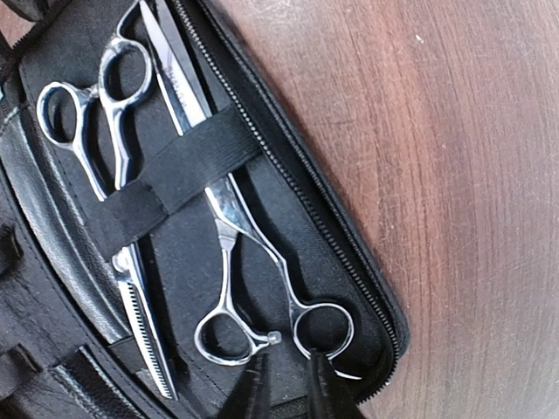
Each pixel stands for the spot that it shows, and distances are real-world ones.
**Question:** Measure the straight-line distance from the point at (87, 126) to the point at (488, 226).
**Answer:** 166 millimetres

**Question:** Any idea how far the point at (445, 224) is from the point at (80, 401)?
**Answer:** 181 millimetres

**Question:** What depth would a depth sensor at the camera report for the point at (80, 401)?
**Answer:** 97 millimetres

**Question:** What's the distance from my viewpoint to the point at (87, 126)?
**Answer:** 94 millimetres

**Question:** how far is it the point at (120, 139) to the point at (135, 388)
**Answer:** 111 millimetres

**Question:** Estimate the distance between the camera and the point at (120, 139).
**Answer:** 92 millimetres

